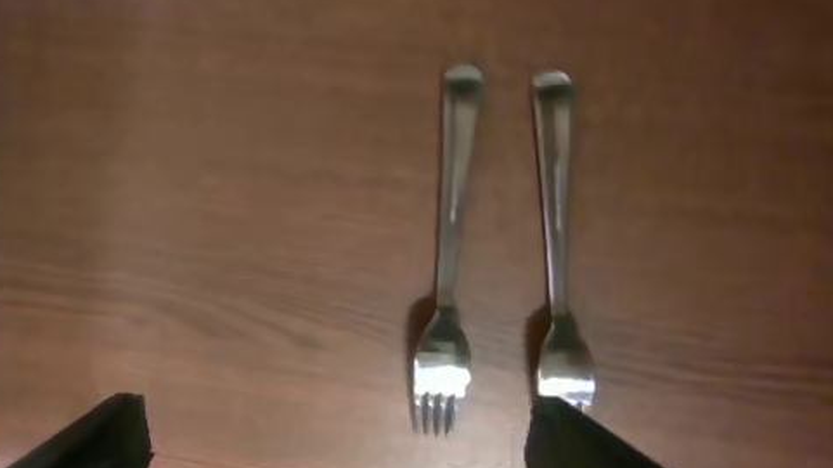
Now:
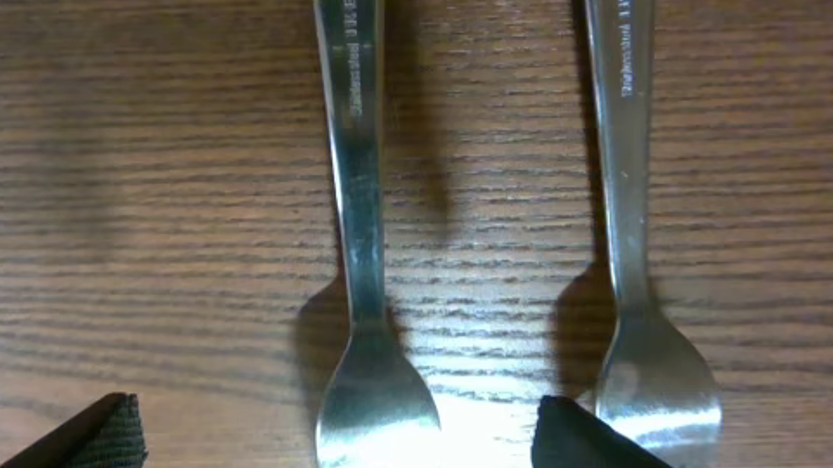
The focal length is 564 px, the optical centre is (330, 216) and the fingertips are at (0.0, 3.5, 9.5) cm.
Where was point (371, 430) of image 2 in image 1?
[440, 366]
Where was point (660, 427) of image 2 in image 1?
[570, 389]
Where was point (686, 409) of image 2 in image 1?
[580, 380]
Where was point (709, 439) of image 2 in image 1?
[589, 397]
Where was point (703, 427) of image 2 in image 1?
[588, 392]
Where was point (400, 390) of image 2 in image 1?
[457, 349]
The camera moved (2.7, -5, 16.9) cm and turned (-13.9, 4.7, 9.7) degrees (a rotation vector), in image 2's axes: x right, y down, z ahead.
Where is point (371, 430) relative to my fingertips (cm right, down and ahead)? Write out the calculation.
Match in image 1: (440, 366)
Lens distortion: small
Without the rotation = (440, 366) rotated by (13.9, -4.7, -9.7) degrees = (401, 210)
Parallax in y = 210 − 430 = -220 px
Pixels from centre = 210 − 216 = -6 px
Depth = (focal length × move down − pixels from centre × move ahead) / parallax = (564 × (-5) − (-6) × 16.9) / (-220) = (-2820 − (-101.4)) / (-220) = -2718.6 / (-220) = 12.4 cm
Right of the camera = (x − centre x) × depth / focal length = (371 − 330) × 12.4 / 564 = 0.9 cm
Down from the camera = (y − centre y) × depth / focal length = (430 − 216) × 12.4 / 564 = 4.7 cm
Offset = (right, down, depth) − fingertips = (0.9, 4.7, 12.4) − (0.0, 3.5, 9.5) = (0.9, 1.2, 2.9) cm
Would closing now pinch that exact spot? no
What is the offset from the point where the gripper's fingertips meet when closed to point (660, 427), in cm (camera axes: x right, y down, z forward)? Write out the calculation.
Match in image 1: (570, 389)
Lens distortion: small
Without the rotation = (570, 389) rotated by (13.9, -4.7, -9.7) degrees = (523, 209)
Parallax in y = 209 − 427 = -218 px
Pixels from centre = 209 − 216 = -7 px
Depth = (focal length × move down − pixels from centre × move ahead) / parallax = (564 × (-5) − (-7) × 16.9) / (-218) = (-2820 − (-118.3)) / (-218) = -2701.7 / (-218) = 12.4 cm
Right of the camera = (x − centre x) × depth / focal length = (660 − 330) × 12.4 / 564 = 7.3 cm
Down from the camera = (y − centre y) × depth / focal length = (427 − 216) × 12.4 / 564 = 4.6 cm
Offset = (right, down, depth) − fingertips = (7.3, 4.6, 12.4) − (0.0, 3.5, 9.5) = (7.3, 1.1, 2.9) cm
Would closing now pinch that exact spot? no
